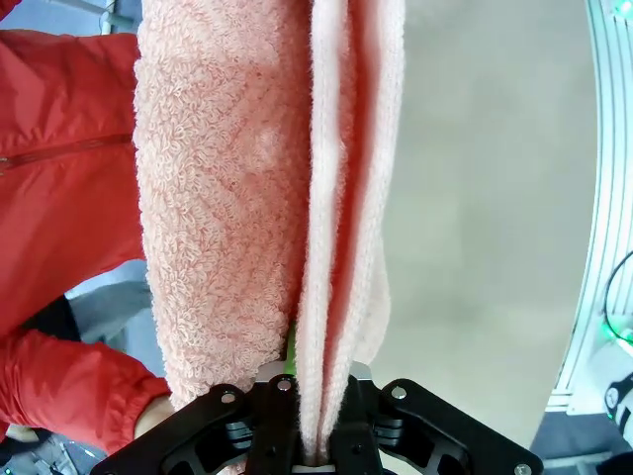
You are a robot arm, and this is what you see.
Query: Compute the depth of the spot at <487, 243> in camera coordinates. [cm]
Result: It's roughly 45.0 cm from the lens.
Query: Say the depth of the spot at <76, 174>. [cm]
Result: Roughly 35.8 cm from the viewpoint.
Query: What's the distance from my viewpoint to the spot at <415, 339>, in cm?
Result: The camera is 50.4 cm from the spot at <415, 339>.
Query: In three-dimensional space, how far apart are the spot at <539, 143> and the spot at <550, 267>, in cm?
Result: About 17.3 cm, straight-line.
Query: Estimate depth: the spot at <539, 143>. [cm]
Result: It's 40.2 cm away.
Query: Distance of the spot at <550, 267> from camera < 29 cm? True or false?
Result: False
